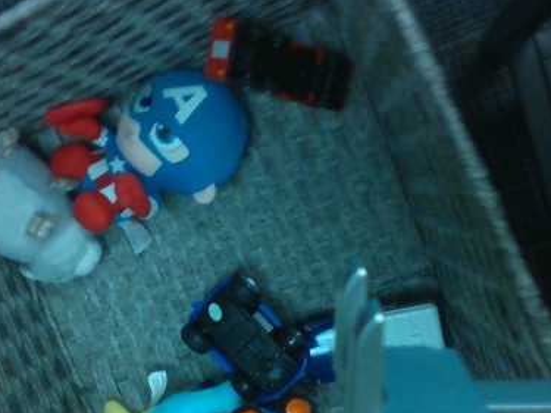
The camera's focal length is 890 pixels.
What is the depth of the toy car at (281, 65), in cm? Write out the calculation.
True span ≈ 10.5 cm
Opposite edges: (210, 44), (348, 85)
Span in the image = √((348 - 210)² + (85 - 44)²) = 144 px
Depth = focal length × true span / span in the image = 890 × 10.5 / 144 = 64.9 cm
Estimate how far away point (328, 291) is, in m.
0.689
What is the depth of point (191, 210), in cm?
69.2
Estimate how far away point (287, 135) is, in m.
0.666
